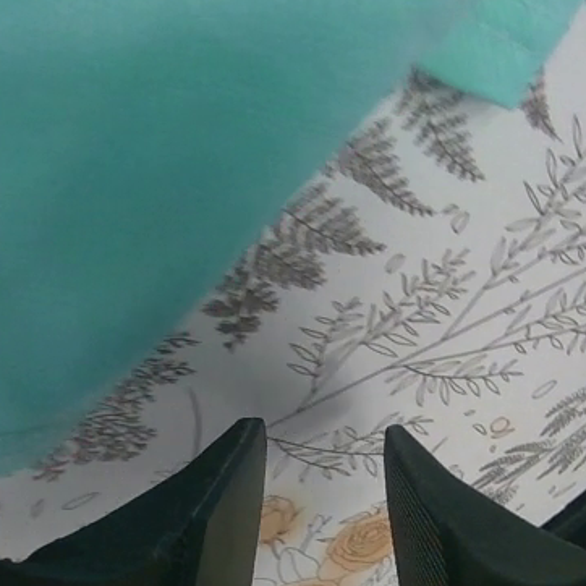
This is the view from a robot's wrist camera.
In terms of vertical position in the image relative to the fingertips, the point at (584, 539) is further down.
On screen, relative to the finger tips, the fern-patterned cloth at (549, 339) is higher.
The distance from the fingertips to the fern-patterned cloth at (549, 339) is 7.0 cm.
